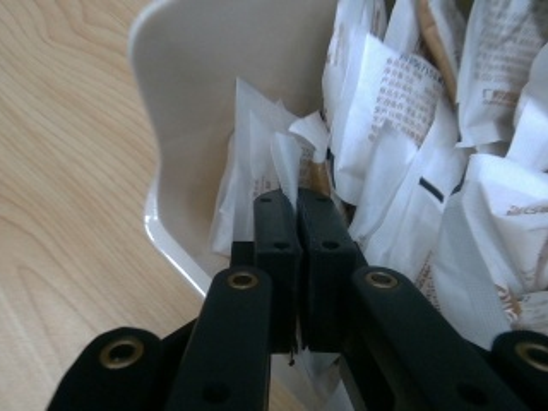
camera to the spot at pixel [55, 151] distance pls
Report lengths in inches.
Answer:
Around 7.4 inches.
distance from camera to the spot at pixel [398, 310] (inches)?
Answer:
Around 2.5 inches.
how far away is the spot at pixel [428, 346] from the camera in this shot
Report lengths in inches.
Answer:
Around 2.2 inches.
Which is more close to camera, the spot at pixel [408, 348] or the spot at pixel [396, 50]?
Answer:
The spot at pixel [408, 348].
